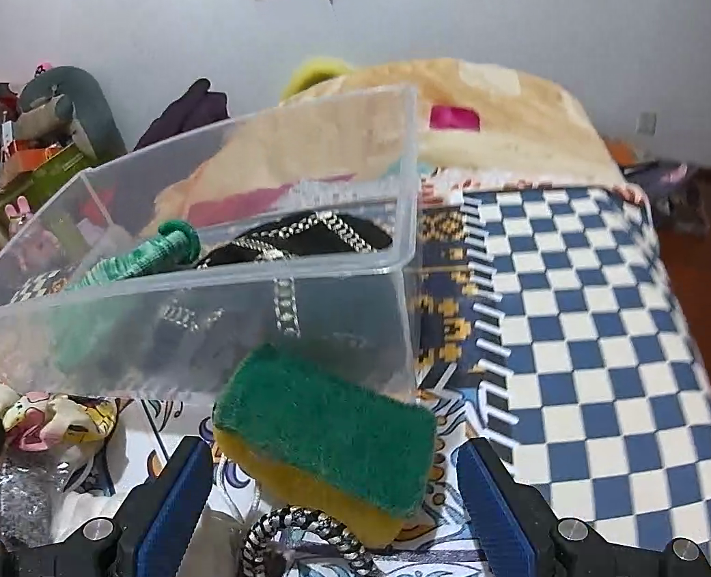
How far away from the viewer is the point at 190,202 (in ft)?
0.93

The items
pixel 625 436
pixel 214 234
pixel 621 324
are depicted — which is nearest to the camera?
pixel 625 436

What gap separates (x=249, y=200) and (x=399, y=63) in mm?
621

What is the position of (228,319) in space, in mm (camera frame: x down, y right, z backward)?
(9, -39, -126)

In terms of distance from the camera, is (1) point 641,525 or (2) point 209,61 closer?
(1) point 641,525

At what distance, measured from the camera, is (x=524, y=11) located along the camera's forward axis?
46.17 inches

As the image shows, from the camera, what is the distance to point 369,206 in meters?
0.26

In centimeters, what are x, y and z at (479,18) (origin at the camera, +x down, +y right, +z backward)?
(-96.4, 44.3, -122.1)

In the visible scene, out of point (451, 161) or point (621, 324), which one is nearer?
point (621, 324)

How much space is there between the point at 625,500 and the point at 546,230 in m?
0.15

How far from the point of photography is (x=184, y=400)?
0.18 meters

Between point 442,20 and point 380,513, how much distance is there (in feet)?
5.12

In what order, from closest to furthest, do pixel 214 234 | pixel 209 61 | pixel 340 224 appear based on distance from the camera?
pixel 340 224
pixel 214 234
pixel 209 61

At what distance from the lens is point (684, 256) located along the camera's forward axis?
110.6cm

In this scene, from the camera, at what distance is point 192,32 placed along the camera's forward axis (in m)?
1.31

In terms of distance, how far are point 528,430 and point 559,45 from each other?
63.34 inches

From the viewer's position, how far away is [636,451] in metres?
0.12

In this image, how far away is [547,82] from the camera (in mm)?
703

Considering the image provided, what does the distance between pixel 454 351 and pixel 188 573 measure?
0.13m

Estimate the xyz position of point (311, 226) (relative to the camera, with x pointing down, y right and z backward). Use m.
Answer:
(-0.031, -0.022, -0.209)

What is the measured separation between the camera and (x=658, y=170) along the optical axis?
3.549 ft

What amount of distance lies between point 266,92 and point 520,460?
1.63 meters
